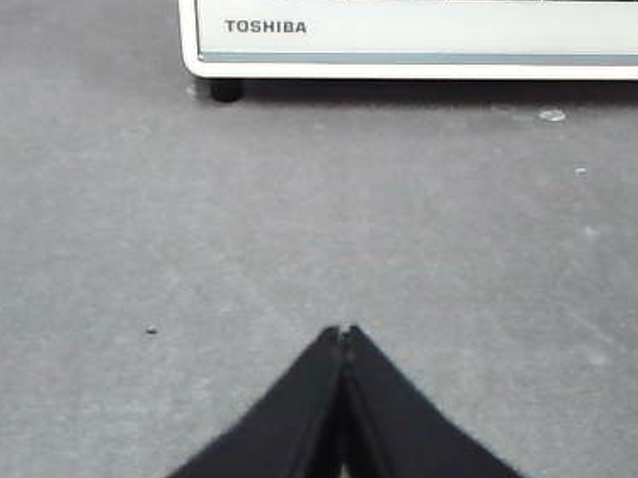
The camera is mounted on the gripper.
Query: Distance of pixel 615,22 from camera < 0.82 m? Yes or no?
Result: yes
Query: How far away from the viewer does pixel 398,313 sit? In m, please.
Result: 0.306 m
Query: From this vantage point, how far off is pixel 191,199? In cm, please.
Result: 36.3 cm
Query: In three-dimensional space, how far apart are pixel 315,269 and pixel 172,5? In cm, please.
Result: 30.4 cm
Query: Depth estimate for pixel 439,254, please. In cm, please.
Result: 33.6 cm
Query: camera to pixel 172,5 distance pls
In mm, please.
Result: 548 mm
